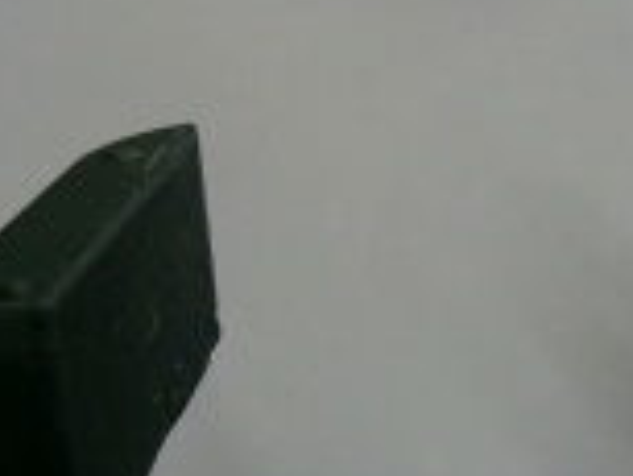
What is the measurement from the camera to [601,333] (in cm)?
15.9

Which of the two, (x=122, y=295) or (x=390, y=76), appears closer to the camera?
(x=122, y=295)

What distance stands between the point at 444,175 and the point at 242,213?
4.9 centimetres

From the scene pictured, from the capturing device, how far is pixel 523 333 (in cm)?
16.6

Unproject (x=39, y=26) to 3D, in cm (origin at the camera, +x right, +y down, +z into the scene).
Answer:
(-8.5, -6.6, 29.5)

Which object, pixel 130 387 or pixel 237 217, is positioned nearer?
pixel 130 387

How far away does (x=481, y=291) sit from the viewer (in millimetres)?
175

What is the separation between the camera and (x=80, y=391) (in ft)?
0.263

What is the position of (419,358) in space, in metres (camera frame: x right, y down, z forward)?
(0.020, 0.023, 0.172)

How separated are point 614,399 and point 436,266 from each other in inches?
1.84

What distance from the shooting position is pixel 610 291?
0.533 feet

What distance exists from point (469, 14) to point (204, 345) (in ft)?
0.455

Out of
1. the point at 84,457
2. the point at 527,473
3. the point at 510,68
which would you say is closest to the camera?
the point at 84,457

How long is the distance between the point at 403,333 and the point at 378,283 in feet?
0.044

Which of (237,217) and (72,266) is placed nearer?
(72,266)

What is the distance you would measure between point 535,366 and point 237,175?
92 mm

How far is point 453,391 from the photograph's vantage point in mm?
166

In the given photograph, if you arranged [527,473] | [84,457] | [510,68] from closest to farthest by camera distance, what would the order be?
[84,457], [527,473], [510,68]

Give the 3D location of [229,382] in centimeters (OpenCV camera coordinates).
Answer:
(-1.7, 2.9, 18.9)

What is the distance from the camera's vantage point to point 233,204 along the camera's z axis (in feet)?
0.708

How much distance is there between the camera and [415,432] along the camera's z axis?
0.540ft

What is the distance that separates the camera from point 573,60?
0.647ft

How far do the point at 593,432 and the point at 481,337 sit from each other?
29 mm
